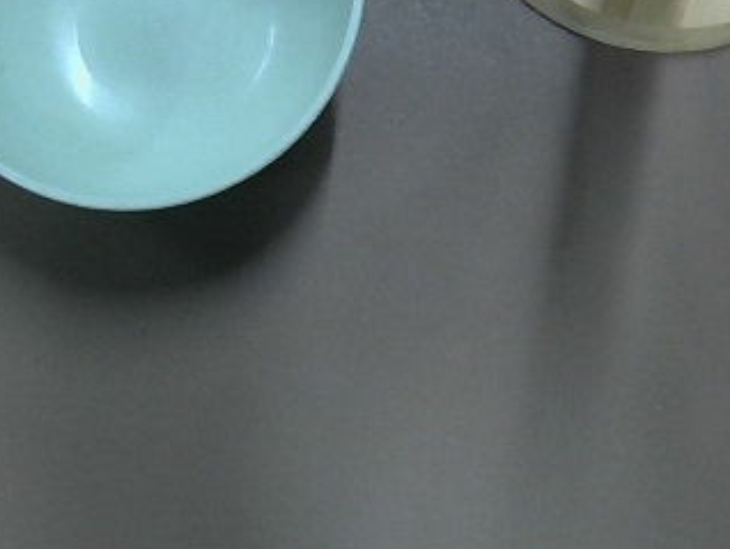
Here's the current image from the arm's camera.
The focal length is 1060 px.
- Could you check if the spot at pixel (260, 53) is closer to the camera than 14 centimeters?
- No
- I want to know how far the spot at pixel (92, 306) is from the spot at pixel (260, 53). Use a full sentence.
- The segment joining the spot at pixel (92, 306) and the spot at pixel (260, 53) has a length of 10 centimeters.
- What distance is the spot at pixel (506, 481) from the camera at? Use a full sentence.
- The depth of the spot at pixel (506, 481) is 35 centimeters.
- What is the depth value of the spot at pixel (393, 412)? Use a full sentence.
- The camera is separated from the spot at pixel (393, 412) by 35 centimeters.
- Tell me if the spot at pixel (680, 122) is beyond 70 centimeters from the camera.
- No
